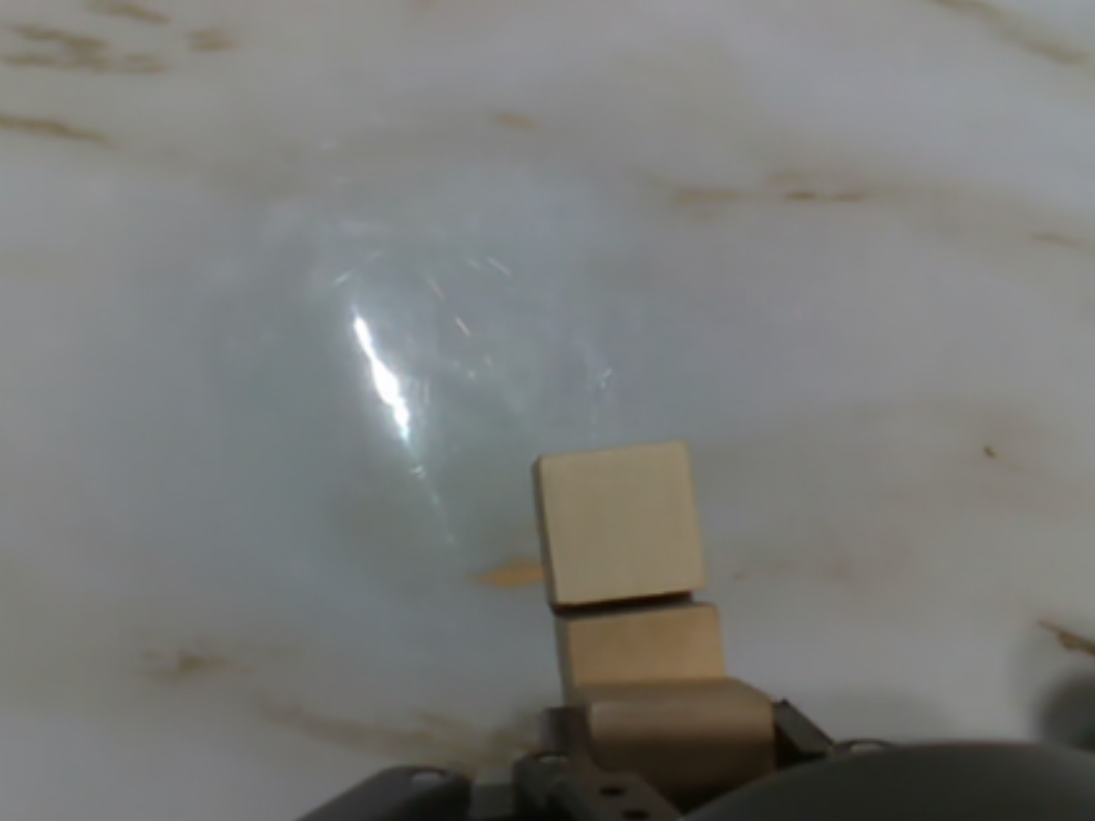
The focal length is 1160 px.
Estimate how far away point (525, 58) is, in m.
0.26
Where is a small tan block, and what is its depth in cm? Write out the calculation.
Pixel: (615, 494)
Edge pixels: (540, 533), (697, 515)
Span in the image = √((697 - 540)² + (533 - 515)²) = 158 px
Actual span ≈ 3.1 cm
Distance = focal length × actual span / span in the image = 1160 × 3.1 / 158 = 22.8 cm
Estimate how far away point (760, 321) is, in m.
0.26
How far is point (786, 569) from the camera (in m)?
0.26
